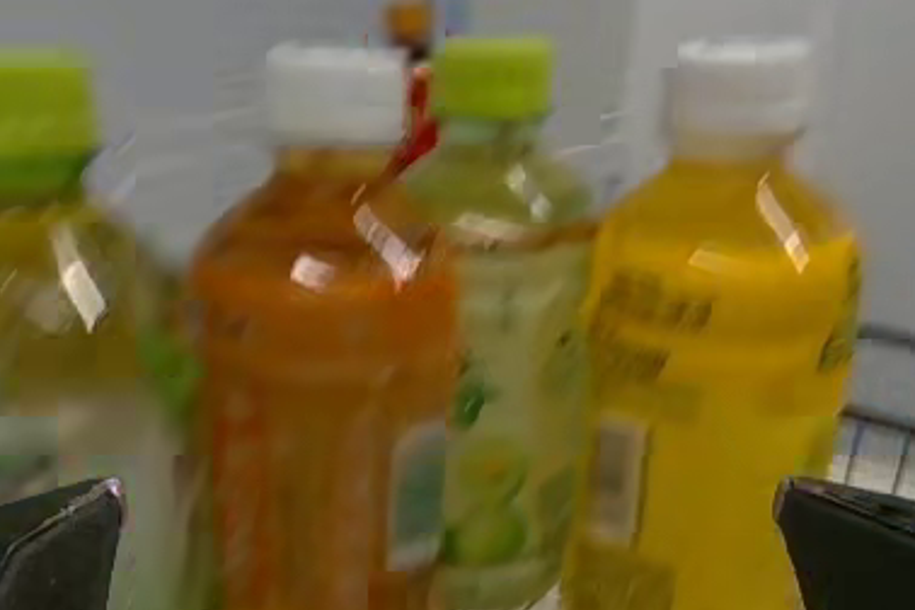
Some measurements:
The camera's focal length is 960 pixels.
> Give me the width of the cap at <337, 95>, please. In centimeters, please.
~2.2 cm
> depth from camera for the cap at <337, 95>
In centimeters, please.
~20.2 cm
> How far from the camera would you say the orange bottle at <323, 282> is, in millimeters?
~192 mm
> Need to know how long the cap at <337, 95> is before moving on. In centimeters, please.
~3.0 cm
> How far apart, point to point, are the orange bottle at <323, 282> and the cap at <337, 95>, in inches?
~1.7 in
